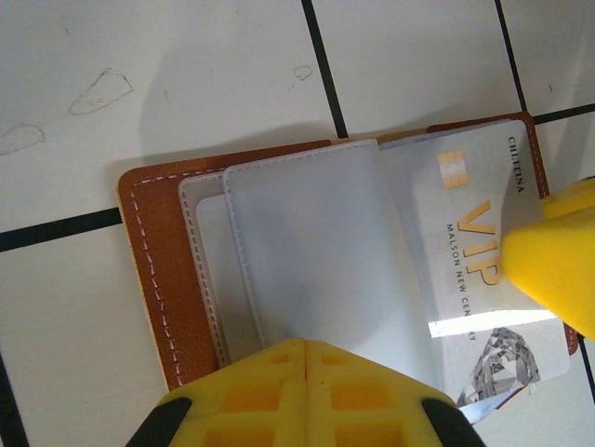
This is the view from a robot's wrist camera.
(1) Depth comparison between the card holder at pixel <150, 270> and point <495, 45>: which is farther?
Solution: point <495, 45>
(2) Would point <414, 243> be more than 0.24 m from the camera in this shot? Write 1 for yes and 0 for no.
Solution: 0
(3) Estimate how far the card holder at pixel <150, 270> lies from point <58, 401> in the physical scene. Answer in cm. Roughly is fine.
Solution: 3 cm
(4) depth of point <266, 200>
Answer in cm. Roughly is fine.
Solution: 9 cm
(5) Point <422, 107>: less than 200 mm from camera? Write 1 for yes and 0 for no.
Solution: 1
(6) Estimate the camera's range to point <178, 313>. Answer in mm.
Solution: 88 mm
